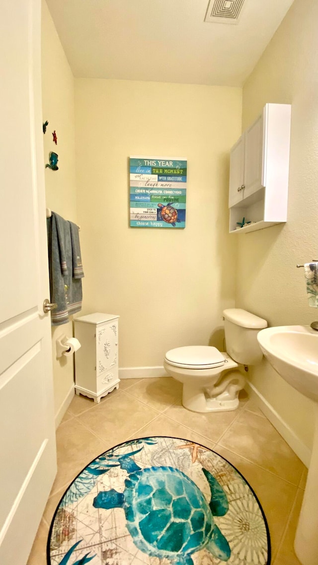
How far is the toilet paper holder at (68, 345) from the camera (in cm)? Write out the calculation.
Edge pixels: (56, 346), (80, 346)
True span ≈ 16.3 cm
Span in the image = 80 − 56 = 24 px
Focal length ≈ 210 px
Depth = focal length × true span / span in the image = 210 × 16.3 / 24 = 142.6 cm
